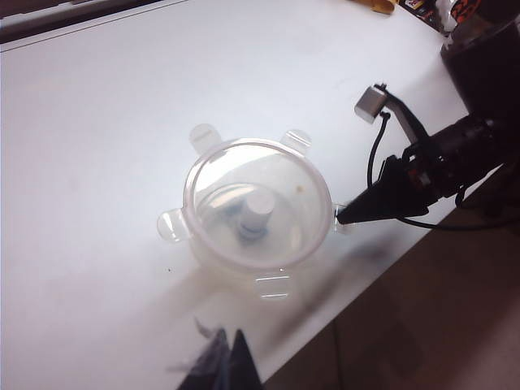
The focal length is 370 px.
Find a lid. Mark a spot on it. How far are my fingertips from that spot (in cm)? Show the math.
Where the fingertips would meet: pixel (230, 343), depth ≈ 9.5 cm
Lid: pixel (257, 199), depth ≈ 40.0 cm
Forward = object depth - fingertip depth = 40.0 - 9.5 = 30.5 cm
Right of the fingertips ≈ -0.1 cm
Down from the fingertips ≈ -3.4 cm
Distance = √(forward² + right² + down²) = √(30.5² + (-0.1)² + (-3.4)²) = 30.7 cm
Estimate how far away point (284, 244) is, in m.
0.45
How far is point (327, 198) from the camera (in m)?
0.40
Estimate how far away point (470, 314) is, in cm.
128.9
